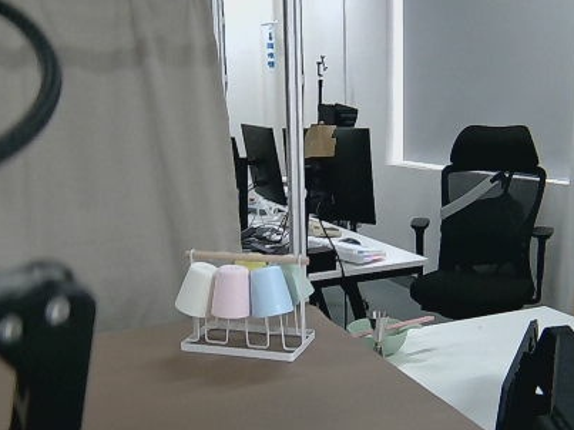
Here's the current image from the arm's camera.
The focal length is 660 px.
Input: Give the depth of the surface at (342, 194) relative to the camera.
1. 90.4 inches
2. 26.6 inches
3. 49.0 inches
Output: 1
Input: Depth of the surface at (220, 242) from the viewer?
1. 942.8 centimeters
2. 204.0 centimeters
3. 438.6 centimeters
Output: 2
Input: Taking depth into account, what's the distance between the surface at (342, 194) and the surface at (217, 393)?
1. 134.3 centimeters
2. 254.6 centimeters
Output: 1
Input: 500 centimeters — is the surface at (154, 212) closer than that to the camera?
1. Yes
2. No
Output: 1
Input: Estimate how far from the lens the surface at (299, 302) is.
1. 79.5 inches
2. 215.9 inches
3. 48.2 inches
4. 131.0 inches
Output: 3
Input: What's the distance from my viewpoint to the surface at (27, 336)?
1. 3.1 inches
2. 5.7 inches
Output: 2
